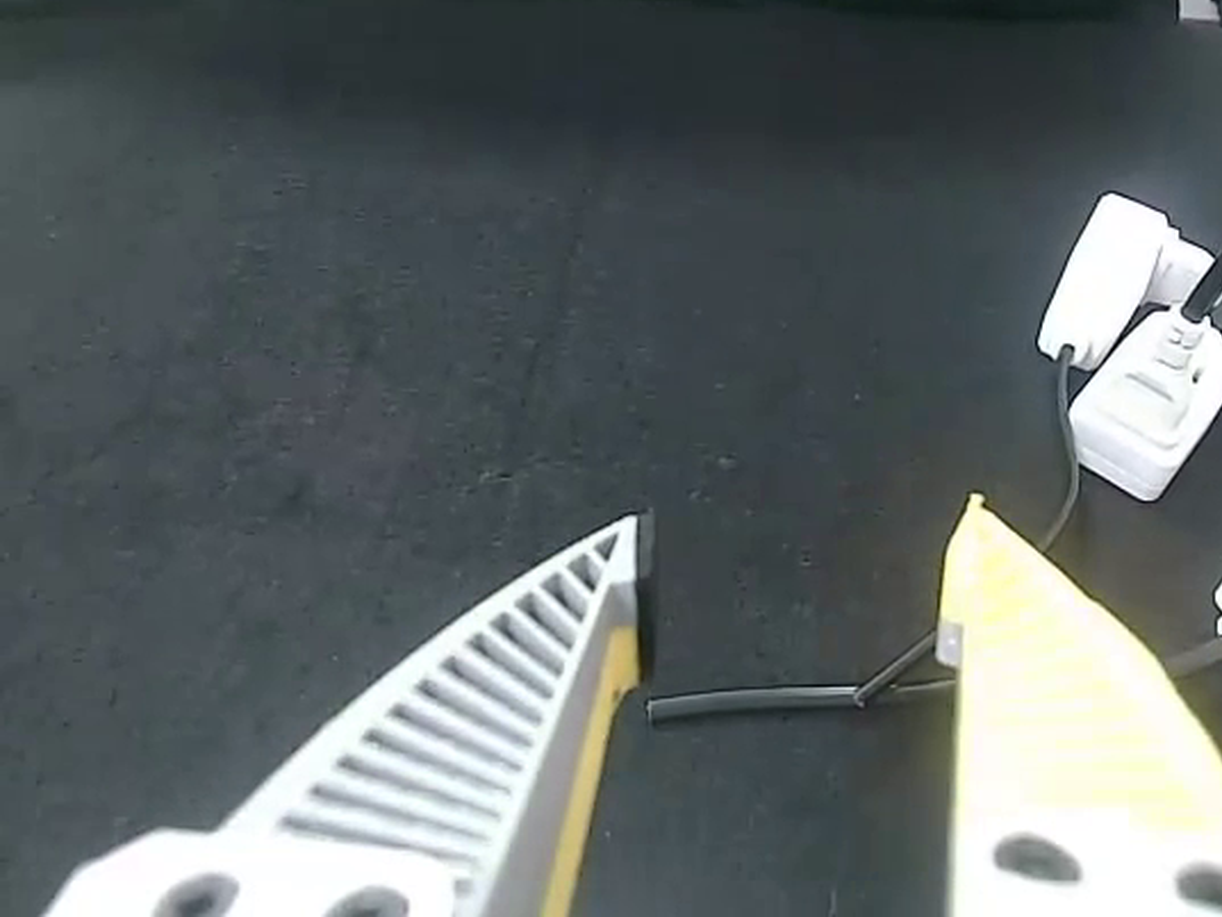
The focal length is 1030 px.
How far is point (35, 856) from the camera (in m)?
0.203
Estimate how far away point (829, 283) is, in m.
0.319
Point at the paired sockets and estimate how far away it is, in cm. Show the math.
Pixel: (1161, 412)
Opposite edges: (1105, 363), (1204, 436)
Size in pixels = √((1204 − 1105)² + (436 − 363)²) = 123 px
Physical size ≈ 3.0 cm
Distance = focal length × physical size ÷ size in pixels = 1030 × 3.0 ÷ 123 = 25.1 cm
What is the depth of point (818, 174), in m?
0.356
